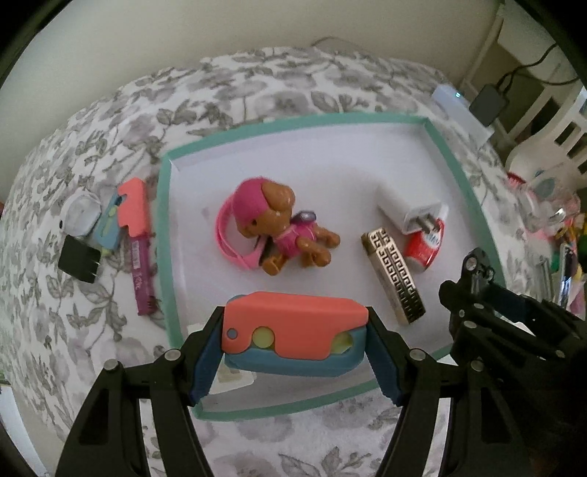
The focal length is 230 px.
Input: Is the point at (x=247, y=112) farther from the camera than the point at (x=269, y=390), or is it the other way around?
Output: point at (x=247, y=112)
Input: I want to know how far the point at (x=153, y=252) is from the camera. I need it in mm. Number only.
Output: 182
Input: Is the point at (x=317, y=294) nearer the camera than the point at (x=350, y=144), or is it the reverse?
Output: point at (x=317, y=294)
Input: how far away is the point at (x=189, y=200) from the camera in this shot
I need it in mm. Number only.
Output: 191
